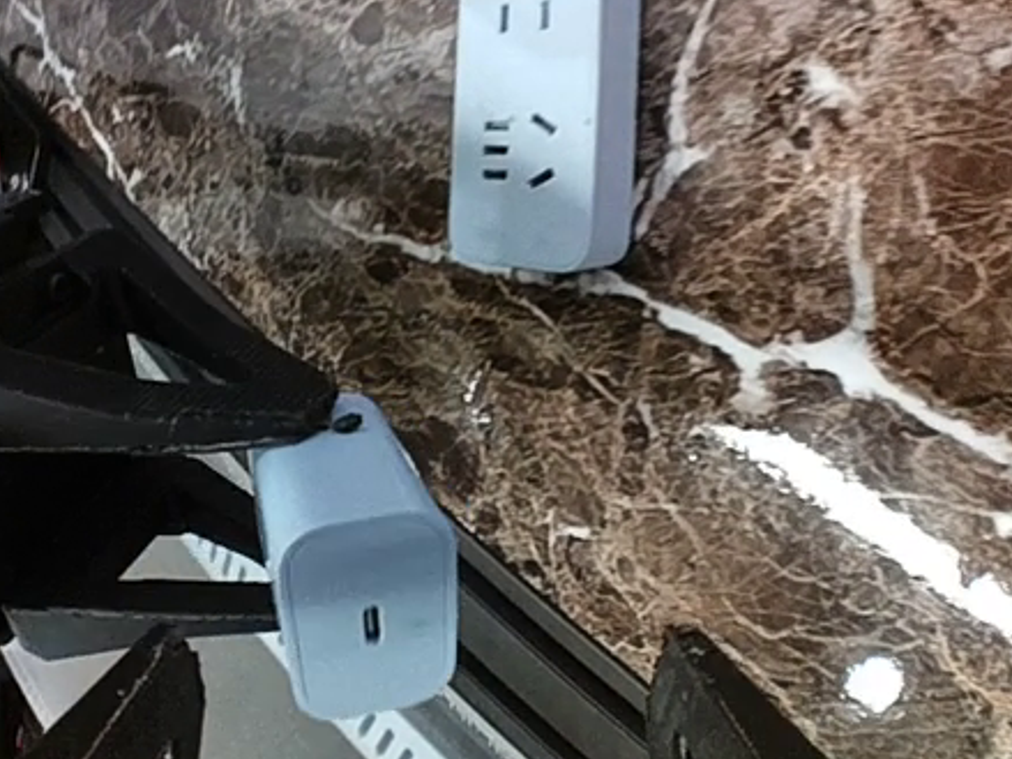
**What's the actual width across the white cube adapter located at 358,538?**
2.7 cm.

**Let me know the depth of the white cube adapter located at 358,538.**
10.6 cm.

